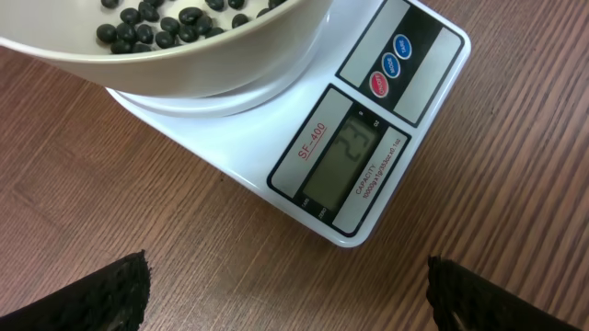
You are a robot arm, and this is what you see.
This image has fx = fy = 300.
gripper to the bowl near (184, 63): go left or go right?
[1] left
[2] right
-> [1]
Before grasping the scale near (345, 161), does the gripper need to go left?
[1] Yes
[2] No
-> [2]
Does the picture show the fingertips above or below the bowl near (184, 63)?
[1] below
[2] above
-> [1]
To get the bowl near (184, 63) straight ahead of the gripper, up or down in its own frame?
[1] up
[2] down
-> [1]
